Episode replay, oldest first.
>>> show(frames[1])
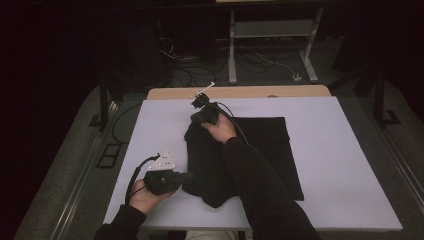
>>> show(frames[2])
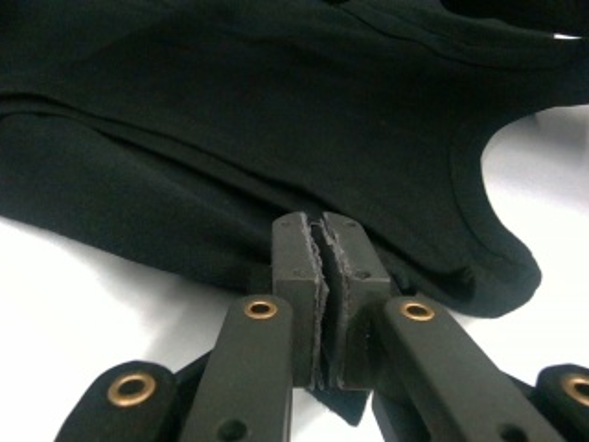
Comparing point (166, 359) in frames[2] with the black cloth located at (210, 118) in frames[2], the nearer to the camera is point (166, 359) in frames[2].
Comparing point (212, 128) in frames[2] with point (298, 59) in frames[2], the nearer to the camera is point (212, 128) in frames[2].
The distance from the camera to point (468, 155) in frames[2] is 20.0 cm.
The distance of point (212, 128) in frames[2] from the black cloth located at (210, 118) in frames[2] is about 0.8 cm.
